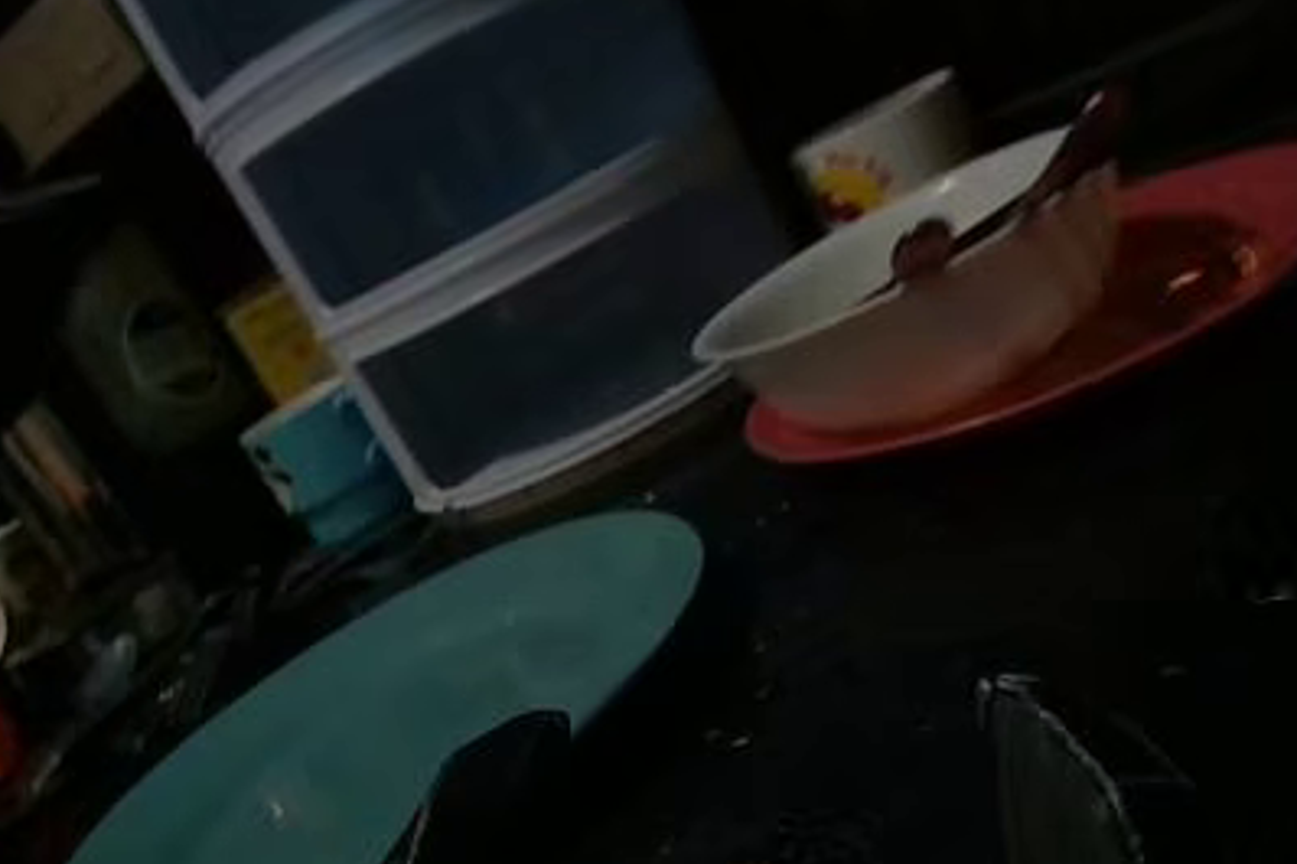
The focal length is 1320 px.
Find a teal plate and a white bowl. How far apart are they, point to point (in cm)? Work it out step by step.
Teal plate: pixel (294, 790), depth: about 39.7 cm
White bowl: pixel (839, 360), depth: about 39.1 cm
Difference in the image plane: about 20.9 cm
Depth difference = 39.7 - 39.1 = 0.6 cm
Total distance = sqrt(difference in the image plane^2 + depth difference^2) = sqrt(20.9^2 + 0.6^2) = 20.9 cm
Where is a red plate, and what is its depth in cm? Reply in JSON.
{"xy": [1213, 236], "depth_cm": 40.4}
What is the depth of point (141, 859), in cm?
37.6
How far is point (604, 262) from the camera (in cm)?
57.3
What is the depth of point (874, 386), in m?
0.395
